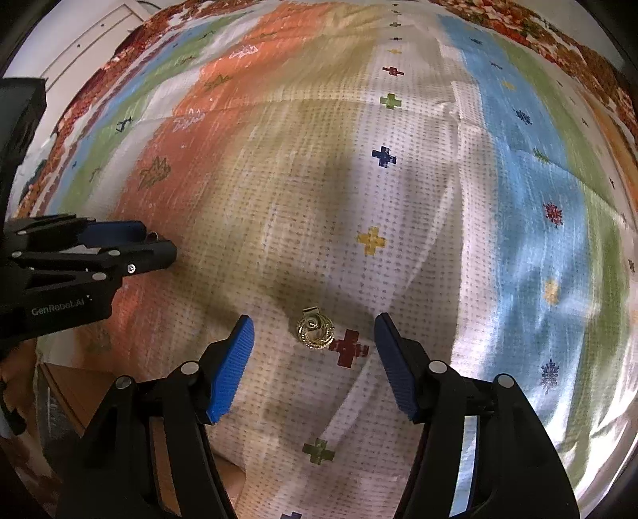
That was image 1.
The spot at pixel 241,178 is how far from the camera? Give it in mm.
~153mm.
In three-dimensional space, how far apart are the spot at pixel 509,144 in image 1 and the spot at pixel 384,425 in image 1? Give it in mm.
~217mm.
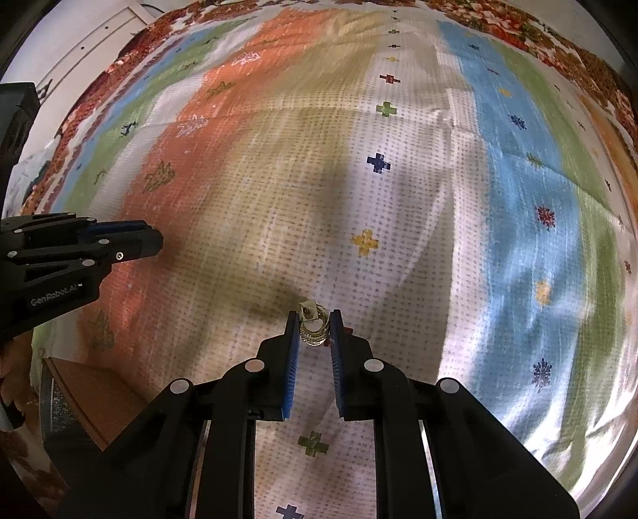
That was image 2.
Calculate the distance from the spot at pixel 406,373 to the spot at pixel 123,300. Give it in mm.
~207mm.
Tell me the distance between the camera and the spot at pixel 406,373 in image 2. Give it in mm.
~111mm.
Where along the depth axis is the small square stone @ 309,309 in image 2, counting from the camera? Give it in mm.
~125mm.
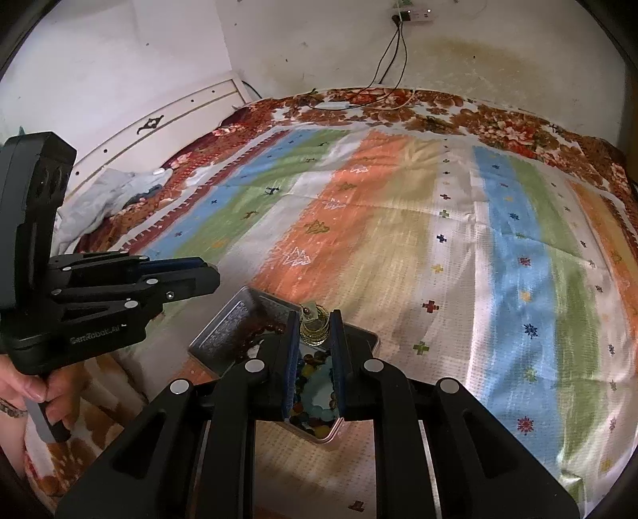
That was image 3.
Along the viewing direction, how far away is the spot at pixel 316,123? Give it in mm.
~793mm.
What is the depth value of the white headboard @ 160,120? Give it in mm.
~765mm.
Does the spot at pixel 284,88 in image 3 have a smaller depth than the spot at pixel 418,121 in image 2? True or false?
False.
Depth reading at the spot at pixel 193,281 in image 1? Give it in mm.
~136mm.
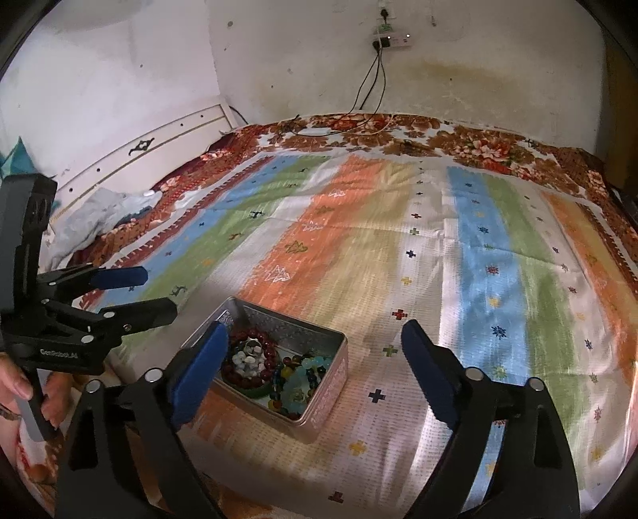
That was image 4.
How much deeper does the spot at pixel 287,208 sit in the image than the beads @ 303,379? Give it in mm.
~294mm.
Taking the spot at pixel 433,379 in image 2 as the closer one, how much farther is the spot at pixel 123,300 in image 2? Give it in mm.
~41mm.
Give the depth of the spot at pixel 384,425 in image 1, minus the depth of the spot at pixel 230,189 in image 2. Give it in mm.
-64mm.
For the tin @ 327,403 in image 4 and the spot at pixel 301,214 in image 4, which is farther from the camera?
The spot at pixel 301,214 in image 4.
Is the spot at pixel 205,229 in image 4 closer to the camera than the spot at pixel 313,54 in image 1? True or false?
False.
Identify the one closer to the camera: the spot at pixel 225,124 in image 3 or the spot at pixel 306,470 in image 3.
The spot at pixel 306,470 in image 3.
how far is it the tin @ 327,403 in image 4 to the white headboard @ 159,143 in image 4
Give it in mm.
~1191mm.
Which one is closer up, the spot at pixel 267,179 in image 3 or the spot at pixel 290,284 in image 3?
The spot at pixel 290,284 in image 3.
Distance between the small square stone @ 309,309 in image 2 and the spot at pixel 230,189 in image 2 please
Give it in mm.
~103mm.
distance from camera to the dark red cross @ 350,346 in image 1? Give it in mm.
~116mm.
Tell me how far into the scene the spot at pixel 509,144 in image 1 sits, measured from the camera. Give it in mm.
~136mm.
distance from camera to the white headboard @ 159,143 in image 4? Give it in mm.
~854mm.
